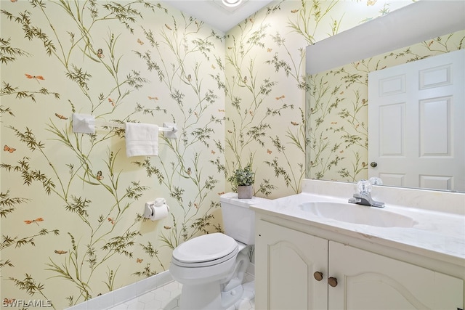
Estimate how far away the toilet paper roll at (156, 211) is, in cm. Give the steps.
Edge pixels: (144, 211), (168, 211)
Physical size ≈ 18.0 cm
Apparent size = 168 - 144 = 24 px
Focal length ≈ 200 px
Distance from the camera = focal length · physical size / apparent size = 200 · 18.0 / 24 = 150.0 cm
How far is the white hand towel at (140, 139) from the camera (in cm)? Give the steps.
Edge pixels: (142, 123), (142, 156)
Physical size ≈ 22.9 cm
Apparent size = 156 - 123 = 33 px
Distance from the camera = focal length · physical size / apparent size = 200 · 22.9 / 33 = 138.8 cm
